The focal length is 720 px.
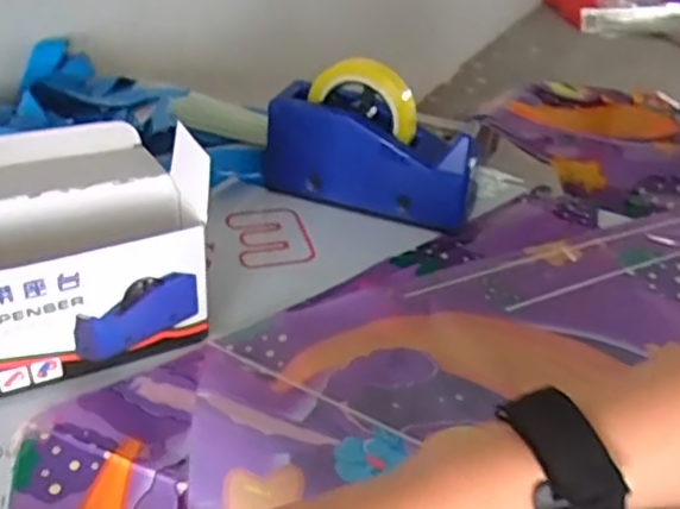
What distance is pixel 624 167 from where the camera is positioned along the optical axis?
0.928 metres

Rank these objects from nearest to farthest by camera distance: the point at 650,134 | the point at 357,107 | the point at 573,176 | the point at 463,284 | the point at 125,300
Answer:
the point at 125,300 → the point at 463,284 → the point at 357,107 → the point at 573,176 → the point at 650,134

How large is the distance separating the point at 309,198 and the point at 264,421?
0.318 m

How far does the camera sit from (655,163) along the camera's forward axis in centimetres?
93.6

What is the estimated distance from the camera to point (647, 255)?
68.1 centimetres

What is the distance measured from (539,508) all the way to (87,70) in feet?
2.768

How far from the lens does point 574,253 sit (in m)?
0.667

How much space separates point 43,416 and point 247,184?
1.124ft

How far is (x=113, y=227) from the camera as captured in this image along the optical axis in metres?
0.523

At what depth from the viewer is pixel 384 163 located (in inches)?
26.36

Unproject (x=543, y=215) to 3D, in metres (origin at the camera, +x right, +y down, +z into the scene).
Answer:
(0.204, -0.039, 0.715)

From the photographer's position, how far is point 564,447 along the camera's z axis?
265 mm

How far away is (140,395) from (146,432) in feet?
0.119

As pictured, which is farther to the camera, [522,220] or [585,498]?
[522,220]

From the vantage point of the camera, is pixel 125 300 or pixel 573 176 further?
pixel 573 176

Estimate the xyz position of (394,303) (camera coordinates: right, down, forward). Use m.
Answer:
(0.043, 0.040, 0.575)

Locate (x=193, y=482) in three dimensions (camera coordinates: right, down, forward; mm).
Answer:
(-86, 134, 421)

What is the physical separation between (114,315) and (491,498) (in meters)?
0.309

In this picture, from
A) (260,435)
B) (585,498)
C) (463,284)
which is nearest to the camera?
(585,498)

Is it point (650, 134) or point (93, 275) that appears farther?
point (650, 134)

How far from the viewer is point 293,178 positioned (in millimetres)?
715

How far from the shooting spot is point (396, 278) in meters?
0.597

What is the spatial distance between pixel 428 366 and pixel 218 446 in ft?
0.568
